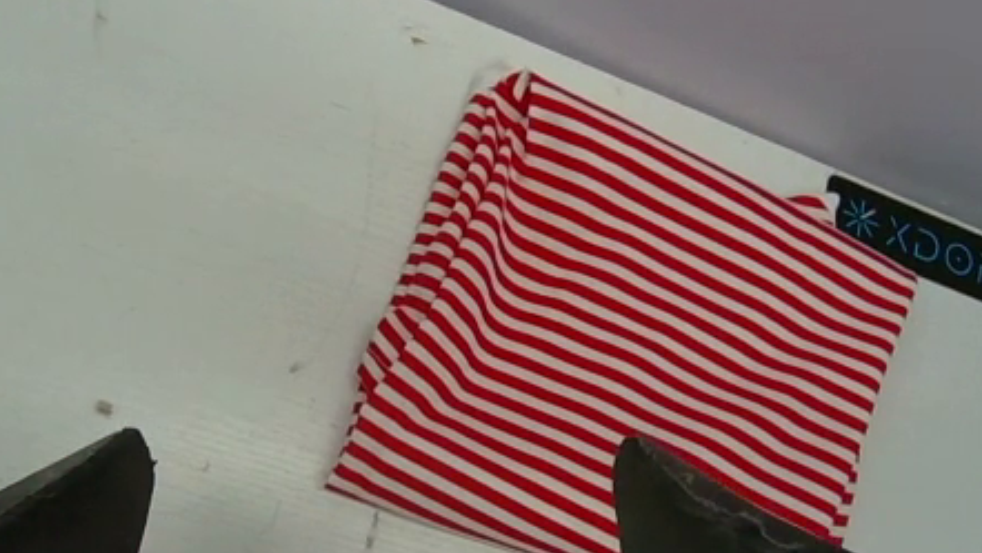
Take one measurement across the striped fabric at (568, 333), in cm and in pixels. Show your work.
True size ≈ 20.4 cm
Edge pixels: (405, 271), (860, 444)
Apparent size = sqrt((860 - 405)^2 + (444 - 271)^2) = 487 px
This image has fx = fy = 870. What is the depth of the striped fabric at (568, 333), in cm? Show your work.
Depth = focal length * true size / apparent size = 870 * 20.4 / 487 = 36.4 cm
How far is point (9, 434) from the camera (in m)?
0.319
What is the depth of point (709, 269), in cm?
36.9
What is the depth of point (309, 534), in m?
0.335
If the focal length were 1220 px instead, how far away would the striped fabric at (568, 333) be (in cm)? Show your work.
Depth = focal length * true size / apparent size = 1220 * 20.4 / 487 = 51.1 cm
